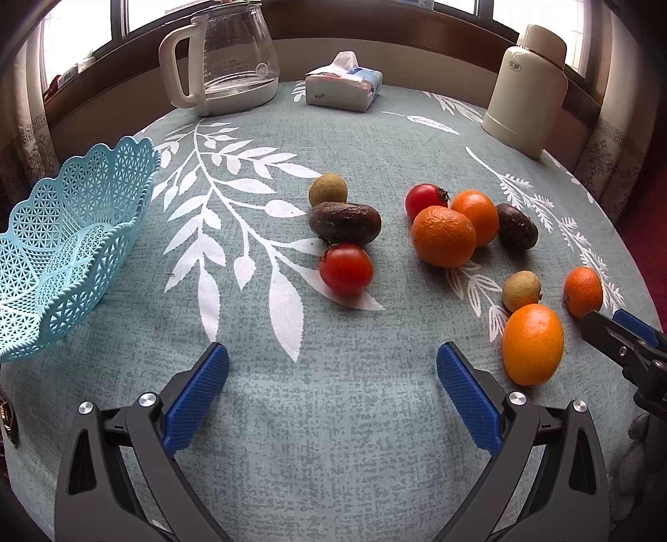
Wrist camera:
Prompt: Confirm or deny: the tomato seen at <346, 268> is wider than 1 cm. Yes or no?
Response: yes

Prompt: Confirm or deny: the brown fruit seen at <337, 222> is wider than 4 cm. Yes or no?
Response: no

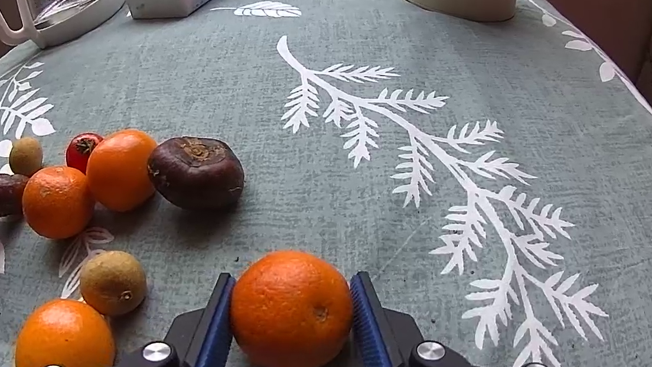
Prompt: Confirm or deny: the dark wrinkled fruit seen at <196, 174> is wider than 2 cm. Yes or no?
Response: yes

